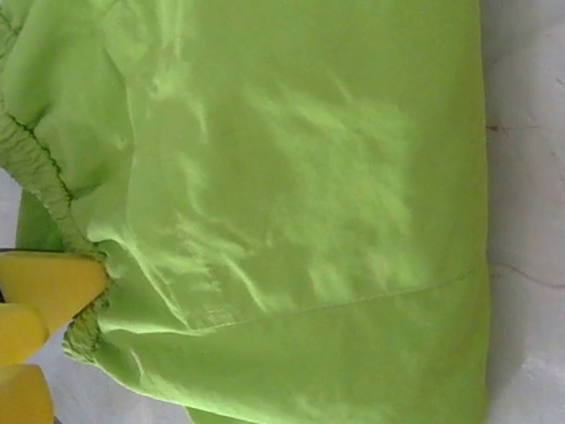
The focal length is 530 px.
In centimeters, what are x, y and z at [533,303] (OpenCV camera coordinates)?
(8.1, 3.0, 16.7)

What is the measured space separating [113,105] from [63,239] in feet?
0.351

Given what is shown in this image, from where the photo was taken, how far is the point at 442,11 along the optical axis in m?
0.134

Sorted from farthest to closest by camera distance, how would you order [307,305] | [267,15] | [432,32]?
[307,305] > [267,15] > [432,32]

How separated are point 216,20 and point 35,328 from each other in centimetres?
12.8

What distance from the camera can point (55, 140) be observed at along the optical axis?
0.251 meters

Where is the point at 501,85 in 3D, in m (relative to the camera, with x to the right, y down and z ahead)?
(0.068, -0.039, 0.159)

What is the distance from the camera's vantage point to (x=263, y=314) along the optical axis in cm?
18.7

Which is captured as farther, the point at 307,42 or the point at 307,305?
the point at 307,305

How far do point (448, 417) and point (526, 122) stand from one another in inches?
3.65

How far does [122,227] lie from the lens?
9.38 inches

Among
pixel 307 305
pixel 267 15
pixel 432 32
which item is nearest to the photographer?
pixel 432 32

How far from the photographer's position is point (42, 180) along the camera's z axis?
273 mm

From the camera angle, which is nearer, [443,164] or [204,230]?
[443,164]

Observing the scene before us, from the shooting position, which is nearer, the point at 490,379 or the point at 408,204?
the point at 408,204

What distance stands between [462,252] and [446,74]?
0.165 ft

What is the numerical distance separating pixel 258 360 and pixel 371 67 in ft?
0.366

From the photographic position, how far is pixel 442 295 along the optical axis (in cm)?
15.2

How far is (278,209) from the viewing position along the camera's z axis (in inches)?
6.74

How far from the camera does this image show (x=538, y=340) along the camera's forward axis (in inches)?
6.64

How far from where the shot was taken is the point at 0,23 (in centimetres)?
26.6

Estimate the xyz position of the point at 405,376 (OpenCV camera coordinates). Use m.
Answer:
(0.038, 0.050, 0.160)
